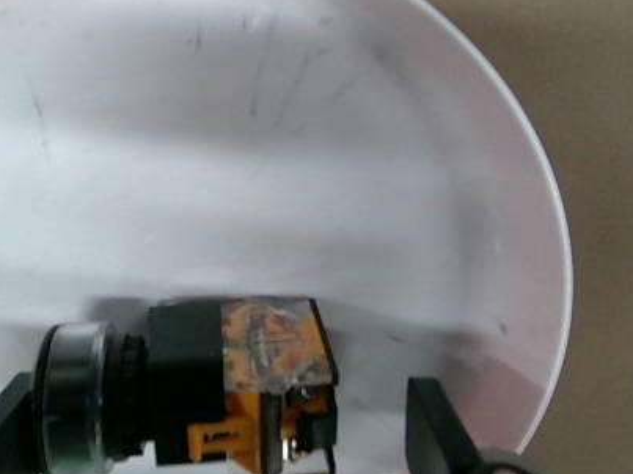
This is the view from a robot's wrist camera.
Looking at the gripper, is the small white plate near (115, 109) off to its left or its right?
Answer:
Left.
